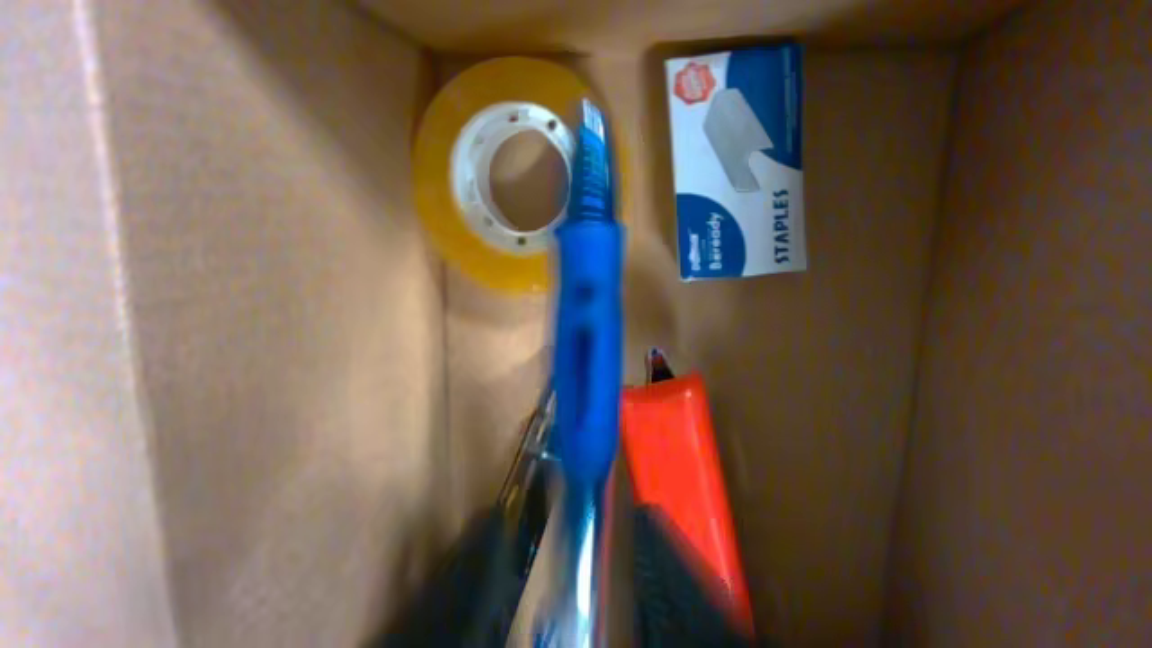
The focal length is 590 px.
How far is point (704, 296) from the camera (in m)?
0.16
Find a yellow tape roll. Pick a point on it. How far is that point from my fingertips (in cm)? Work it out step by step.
Where the fingertips would meet: at (571, 532), depth ≈ 9.5 cm
Yellow tape roll: at (513, 96), depth ≈ 14.2 cm
Forward = object depth - fingertip depth = 14.2 - 9.5 = 4.7 cm
Right of the fingertips ≈ -1.4 cm
Down from the fingertips ≈ -8.9 cm
Distance = sqrt(forward^2 + right^2 + down^2) = sqrt(4.7^2 + (-1.4)^2 + (-8.9)^2) = 10.2 cm
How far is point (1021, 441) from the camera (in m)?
0.11
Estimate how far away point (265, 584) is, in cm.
10.2
